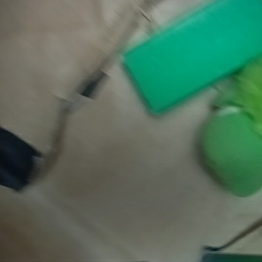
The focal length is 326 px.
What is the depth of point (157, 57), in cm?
13.3
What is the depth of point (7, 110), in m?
0.152
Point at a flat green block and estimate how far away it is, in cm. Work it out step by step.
Location: (200, 46)
Opposite edges: (183, 16), (220, 80)
Size in pixels = sqrt((220 - 183)**2 + (80 - 16)**2) = 74 px
Actual size ~ 3.0 cm
Depth = focal length * actual size / size in pixels = 326 * 3.0 / 74 = 13.2 cm
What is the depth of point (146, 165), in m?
0.159
